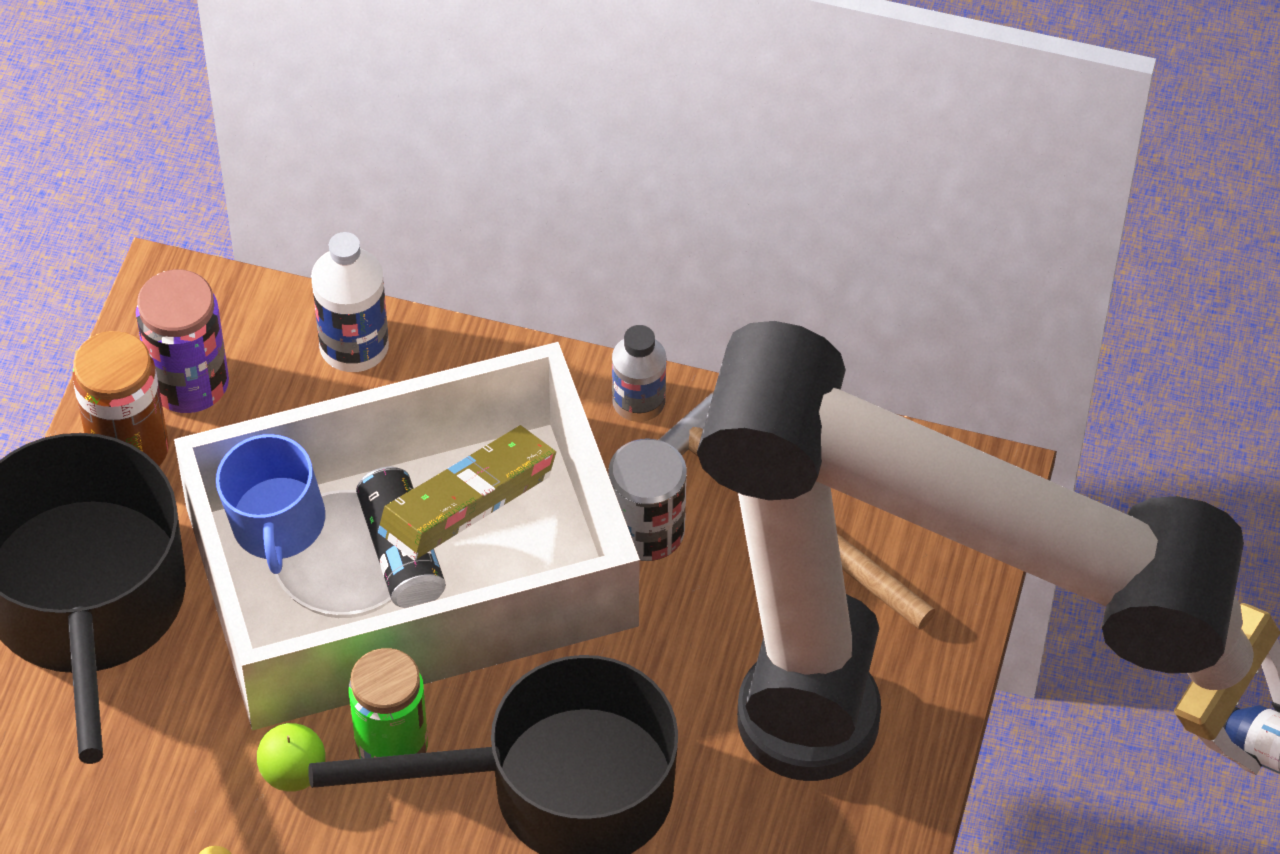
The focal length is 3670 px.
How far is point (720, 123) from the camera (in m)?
3.75
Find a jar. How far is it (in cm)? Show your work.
Location: (183, 339)
Endpoints: (147, 347), (222, 334)
Span in the image = √((222 - 147)² + (347 - 334)²) = 76 px
Physical span ≈ 7.4 cm
Distance = focal length · physical span / span in the image = 3670 · 7.4 / 76 = 357.3 cm
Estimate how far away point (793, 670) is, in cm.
330.6
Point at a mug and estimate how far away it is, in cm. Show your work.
Location: (271, 498)
Endpoints: (250, 438), (292, 555)
Span in the image = √((292 - 250)² + (555 - 438)²) = 124 px
Physical span ≈ 11.7 cm
Distance = focal length · physical span / span in the image = 3670 · 11.7 / 124 = 346.3 cm
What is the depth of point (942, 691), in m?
3.47
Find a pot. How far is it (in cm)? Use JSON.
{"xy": [86, 562], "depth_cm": 353.9}
